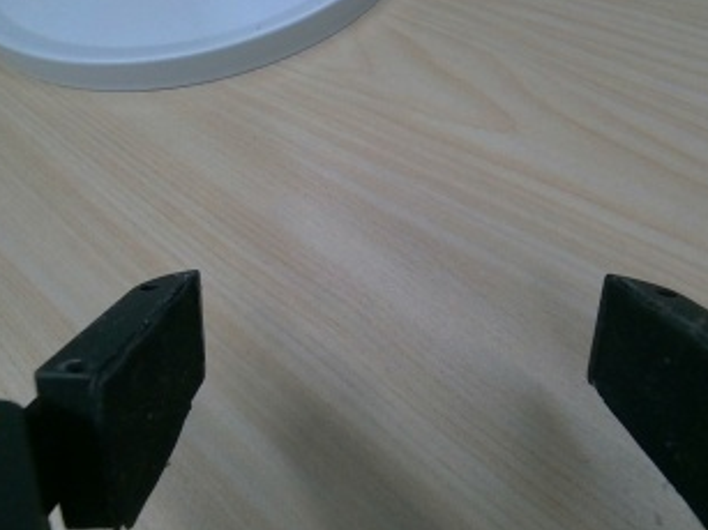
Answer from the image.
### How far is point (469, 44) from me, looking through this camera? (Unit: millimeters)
Approx. 184 mm

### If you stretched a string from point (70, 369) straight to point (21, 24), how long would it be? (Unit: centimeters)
Approx. 19.8 cm

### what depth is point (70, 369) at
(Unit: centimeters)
Approx. 6.0 cm

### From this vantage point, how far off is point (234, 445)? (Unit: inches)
Approx. 4.6 in

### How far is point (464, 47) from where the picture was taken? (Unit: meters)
Approx. 0.183 m

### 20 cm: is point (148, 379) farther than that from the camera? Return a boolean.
False

